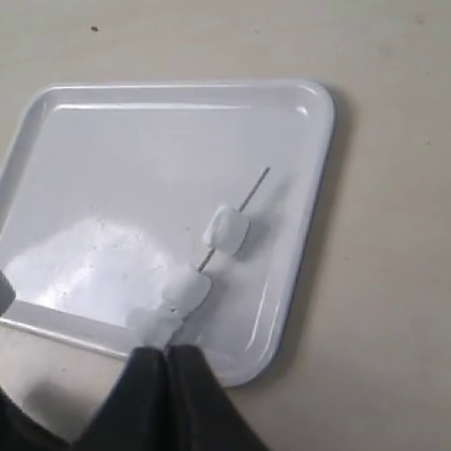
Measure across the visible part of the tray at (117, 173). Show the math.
Physical span ≈ 19.1 cm
Edges: (111, 355), (182, 83)
Span in pixels = sqrt((182 - 111)^2 + (355 - 83)^2) = 281 px
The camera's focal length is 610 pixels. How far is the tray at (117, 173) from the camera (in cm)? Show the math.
Depth = focal length * physical span / span in pixels = 610 * 19.1 / 281 = 41.5 cm
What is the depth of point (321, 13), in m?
0.402
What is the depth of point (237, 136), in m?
0.395
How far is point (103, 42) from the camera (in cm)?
49.6
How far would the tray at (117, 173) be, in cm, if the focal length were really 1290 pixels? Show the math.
Depth = focal length * physical span / span in pixels = 1290 * 19.1 / 281 = 87.7 cm
